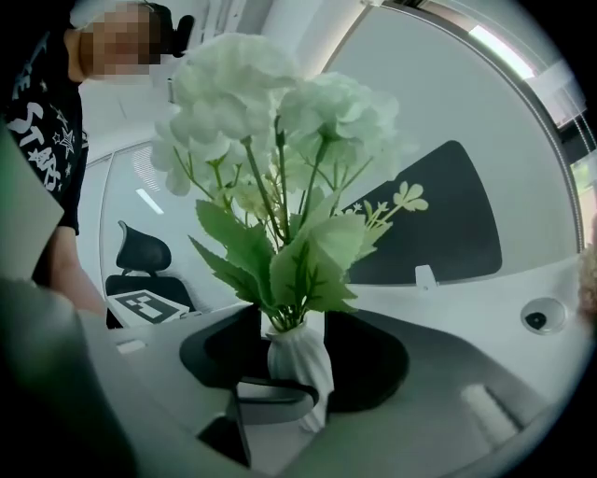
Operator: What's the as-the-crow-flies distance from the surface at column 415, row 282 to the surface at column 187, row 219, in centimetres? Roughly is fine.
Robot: 124 centimetres
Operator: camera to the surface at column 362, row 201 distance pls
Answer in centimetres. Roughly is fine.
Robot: 34 centimetres
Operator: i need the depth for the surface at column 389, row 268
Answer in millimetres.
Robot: 311 millimetres
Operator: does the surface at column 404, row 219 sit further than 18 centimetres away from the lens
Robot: Yes
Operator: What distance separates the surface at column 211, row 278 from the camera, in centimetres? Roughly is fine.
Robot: 85 centimetres
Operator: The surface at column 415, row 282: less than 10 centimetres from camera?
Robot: No
